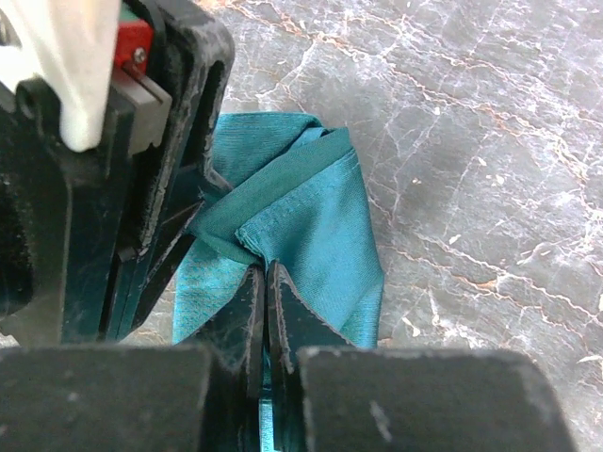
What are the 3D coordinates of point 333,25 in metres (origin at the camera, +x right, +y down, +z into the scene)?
(0.015, -0.098, 0.201)

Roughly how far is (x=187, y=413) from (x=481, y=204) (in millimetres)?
175

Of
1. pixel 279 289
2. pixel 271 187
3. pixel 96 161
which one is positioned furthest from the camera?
pixel 271 187

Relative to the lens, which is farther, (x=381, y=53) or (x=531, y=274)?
(x=381, y=53)

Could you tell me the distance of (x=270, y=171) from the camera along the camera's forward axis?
0.527 ft

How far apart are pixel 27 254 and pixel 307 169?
0.113 m

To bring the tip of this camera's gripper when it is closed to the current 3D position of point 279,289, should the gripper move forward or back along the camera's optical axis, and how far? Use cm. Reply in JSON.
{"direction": "back", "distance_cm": 3.3}

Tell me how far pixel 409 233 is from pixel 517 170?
5.2cm

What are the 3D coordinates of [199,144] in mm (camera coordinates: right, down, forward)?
(-23, -18, 91)

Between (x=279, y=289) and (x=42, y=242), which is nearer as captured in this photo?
(x=42, y=242)

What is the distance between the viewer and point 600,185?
0.576ft

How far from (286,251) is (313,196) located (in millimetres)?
25

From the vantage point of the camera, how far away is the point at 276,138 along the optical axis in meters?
0.182

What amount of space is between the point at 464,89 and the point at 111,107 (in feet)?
0.565

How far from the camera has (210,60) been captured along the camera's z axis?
0.222ft

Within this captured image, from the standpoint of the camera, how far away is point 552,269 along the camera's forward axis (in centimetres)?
17.5

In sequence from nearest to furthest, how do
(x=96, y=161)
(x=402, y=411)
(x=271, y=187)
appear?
(x=402, y=411) → (x=96, y=161) → (x=271, y=187)

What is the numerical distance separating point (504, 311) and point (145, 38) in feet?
0.560

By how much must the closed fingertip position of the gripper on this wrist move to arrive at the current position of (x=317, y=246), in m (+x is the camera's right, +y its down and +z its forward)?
(0.019, -0.009, 0.012)

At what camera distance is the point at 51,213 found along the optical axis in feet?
0.200

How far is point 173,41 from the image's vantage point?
63 millimetres

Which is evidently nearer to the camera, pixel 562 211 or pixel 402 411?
pixel 402 411

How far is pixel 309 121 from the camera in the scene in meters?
0.191

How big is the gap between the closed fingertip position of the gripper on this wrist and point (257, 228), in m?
0.017

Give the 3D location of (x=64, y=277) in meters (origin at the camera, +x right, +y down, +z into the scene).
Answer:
(-0.041, 0.009, 0.068)

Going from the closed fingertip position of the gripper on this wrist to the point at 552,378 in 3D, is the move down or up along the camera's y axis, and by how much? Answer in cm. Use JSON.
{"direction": "down", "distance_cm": 4.4}

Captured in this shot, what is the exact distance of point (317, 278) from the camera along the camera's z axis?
6.30 inches
